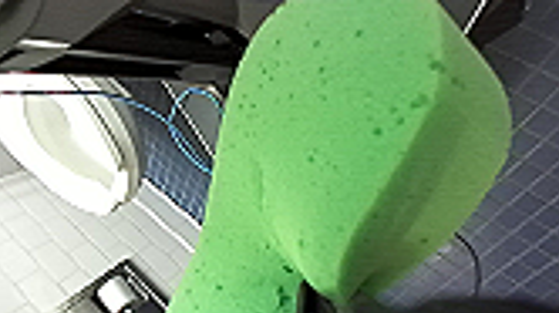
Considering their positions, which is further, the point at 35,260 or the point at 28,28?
the point at 35,260

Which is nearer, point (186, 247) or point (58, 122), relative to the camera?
point (58, 122)

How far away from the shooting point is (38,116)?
0.826 metres

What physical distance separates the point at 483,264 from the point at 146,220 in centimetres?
117.7

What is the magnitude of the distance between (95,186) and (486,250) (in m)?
1.006

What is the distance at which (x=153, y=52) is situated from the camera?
25.6cm

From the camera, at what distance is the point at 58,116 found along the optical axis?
0.855 metres

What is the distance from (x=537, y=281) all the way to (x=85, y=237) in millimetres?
1409

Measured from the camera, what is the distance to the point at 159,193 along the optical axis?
1.339m

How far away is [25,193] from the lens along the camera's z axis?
1.151 meters

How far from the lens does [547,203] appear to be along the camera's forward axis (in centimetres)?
60.7

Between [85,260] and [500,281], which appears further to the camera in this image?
[85,260]

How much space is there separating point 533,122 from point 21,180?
5.518ft

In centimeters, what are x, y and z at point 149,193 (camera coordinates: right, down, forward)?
(-59.2, 17.0, 132.4)

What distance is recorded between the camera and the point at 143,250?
114.2 cm

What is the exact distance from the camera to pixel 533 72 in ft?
1.784

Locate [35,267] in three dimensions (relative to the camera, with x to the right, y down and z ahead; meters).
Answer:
(-0.840, 0.383, 0.975)

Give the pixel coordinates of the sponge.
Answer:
[351, 153]
